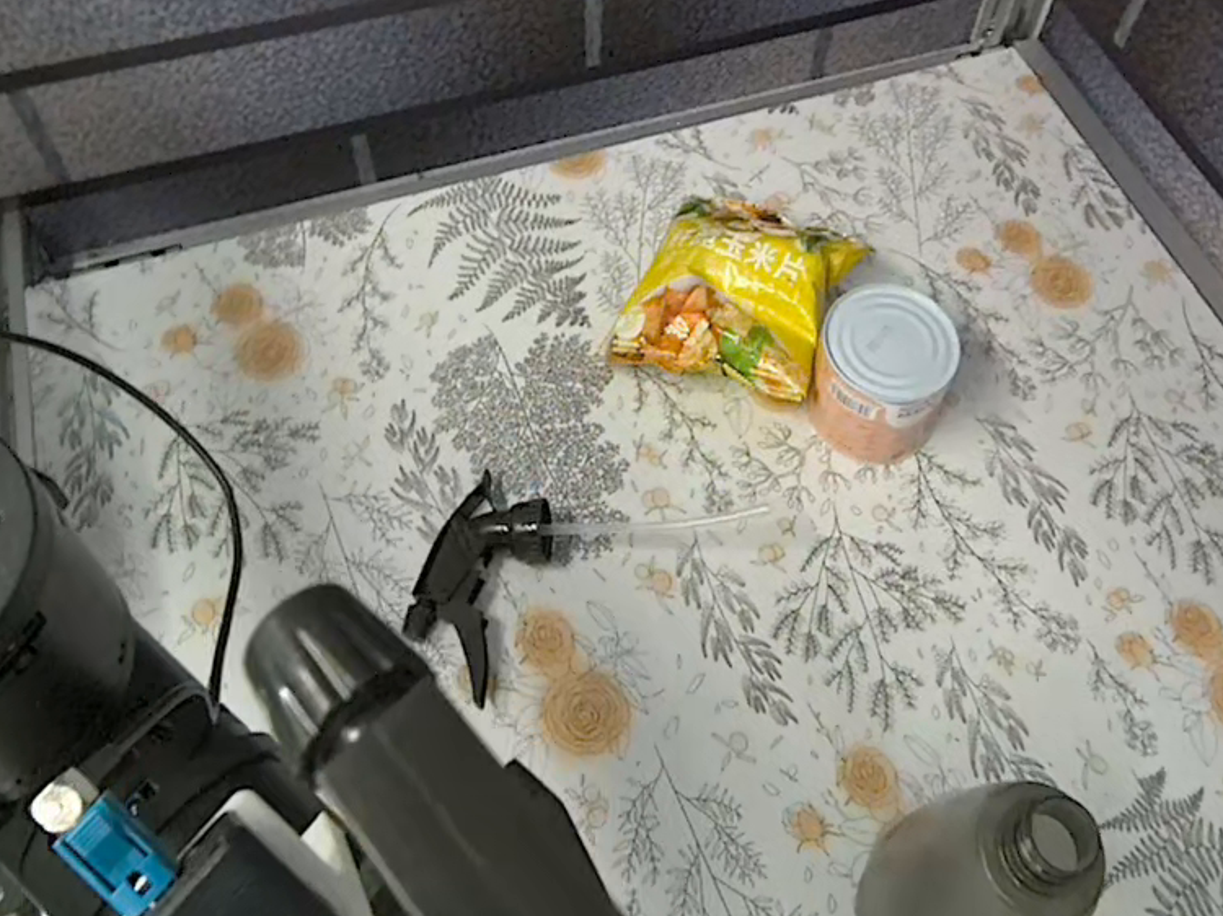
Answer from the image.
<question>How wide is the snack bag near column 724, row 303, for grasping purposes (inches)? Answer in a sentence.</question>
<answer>A gripper closing on the snack bag near column 724, row 303 needs an opening of about 4.1 in.</answer>
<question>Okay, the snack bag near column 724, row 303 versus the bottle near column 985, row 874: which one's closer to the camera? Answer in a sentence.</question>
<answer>Out of the snack bag near column 724, row 303 and the bottle near column 985, row 874, closest to the camera is the bottle.</answer>
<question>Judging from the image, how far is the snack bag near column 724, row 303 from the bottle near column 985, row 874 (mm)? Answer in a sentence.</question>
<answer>The vector from the snack bag near column 724, row 303 to the bottle near column 985, row 874 has a length of 328 mm.</answer>
